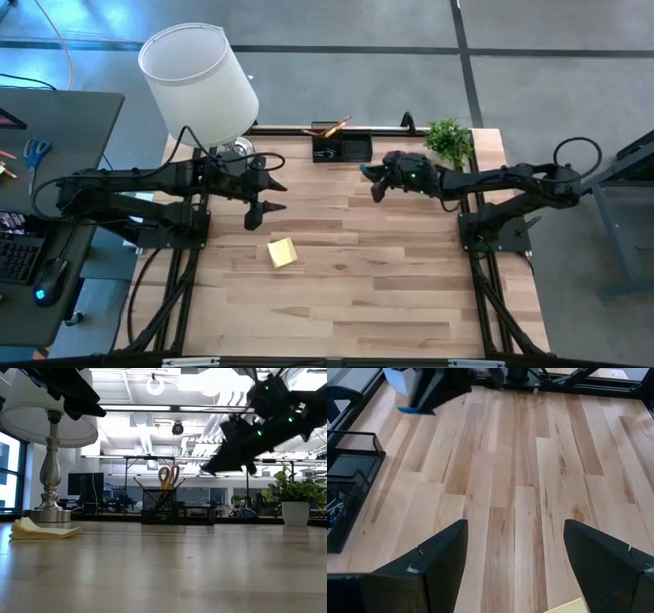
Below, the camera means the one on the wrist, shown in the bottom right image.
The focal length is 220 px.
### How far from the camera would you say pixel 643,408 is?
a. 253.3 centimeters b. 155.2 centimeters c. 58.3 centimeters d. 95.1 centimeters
c. 58.3 centimeters

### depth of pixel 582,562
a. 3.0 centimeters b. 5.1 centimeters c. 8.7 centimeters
c. 8.7 centimeters

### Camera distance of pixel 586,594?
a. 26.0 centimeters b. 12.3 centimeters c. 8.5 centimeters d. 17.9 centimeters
c. 8.5 centimeters

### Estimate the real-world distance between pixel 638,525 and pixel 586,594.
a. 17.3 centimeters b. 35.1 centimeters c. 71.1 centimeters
b. 35.1 centimeters

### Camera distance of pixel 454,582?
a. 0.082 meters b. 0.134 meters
a. 0.082 meters

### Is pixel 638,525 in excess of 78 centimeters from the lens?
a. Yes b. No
b. No

